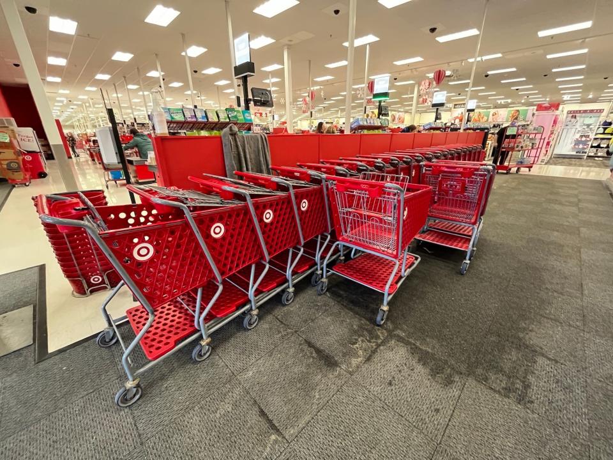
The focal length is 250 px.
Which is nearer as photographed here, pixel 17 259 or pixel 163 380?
pixel 163 380

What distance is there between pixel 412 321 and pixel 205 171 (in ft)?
7.80

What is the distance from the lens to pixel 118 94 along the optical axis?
17.3 metres

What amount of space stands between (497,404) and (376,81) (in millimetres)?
7199

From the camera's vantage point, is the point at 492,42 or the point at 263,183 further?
the point at 492,42

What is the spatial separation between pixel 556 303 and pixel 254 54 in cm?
1181

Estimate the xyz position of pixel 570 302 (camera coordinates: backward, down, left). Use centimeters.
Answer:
(-222, 65, -238)

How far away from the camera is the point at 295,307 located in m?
2.21

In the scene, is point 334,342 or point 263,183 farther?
point 263,183

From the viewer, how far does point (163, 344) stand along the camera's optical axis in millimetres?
1600

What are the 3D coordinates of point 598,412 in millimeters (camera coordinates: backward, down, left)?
(-1340, 992, -1590)

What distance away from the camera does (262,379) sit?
60.9 inches

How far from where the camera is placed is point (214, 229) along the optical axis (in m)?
1.65

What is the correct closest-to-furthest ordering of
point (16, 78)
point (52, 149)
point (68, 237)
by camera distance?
point (68, 237)
point (52, 149)
point (16, 78)

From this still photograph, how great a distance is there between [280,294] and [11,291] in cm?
260

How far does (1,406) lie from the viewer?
4.63 ft

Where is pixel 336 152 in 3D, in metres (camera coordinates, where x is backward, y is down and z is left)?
(-3.84, -1.21, -0.47)

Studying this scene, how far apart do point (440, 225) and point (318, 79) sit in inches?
581

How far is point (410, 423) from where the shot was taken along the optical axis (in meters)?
1.31

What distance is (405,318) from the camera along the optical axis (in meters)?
2.05

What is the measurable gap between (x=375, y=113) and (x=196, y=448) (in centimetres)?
941

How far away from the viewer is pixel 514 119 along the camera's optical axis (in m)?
13.9

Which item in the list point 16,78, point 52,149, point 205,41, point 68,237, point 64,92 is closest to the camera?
point 68,237
